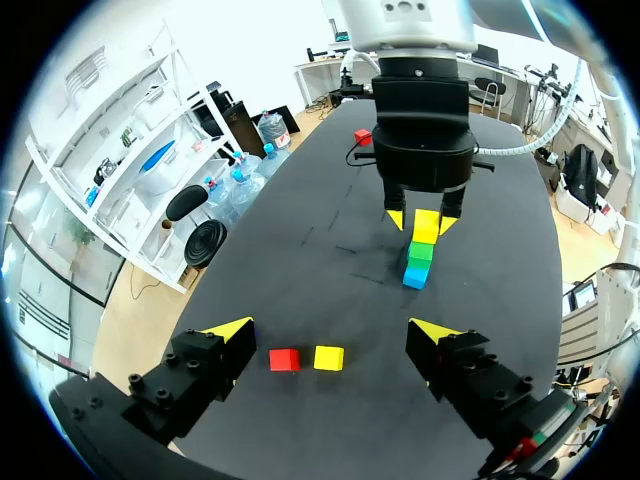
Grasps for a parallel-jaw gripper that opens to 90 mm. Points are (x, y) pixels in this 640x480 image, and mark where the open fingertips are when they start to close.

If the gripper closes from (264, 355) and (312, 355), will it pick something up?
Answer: Yes

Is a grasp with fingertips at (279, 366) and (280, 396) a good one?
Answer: No

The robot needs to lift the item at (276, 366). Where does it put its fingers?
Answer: [[286, 376], [287, 345]]

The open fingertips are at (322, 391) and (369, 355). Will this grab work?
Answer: No

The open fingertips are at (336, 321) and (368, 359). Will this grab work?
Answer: No

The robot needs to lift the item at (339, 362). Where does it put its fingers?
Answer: [[312, 357], [351, 359]]

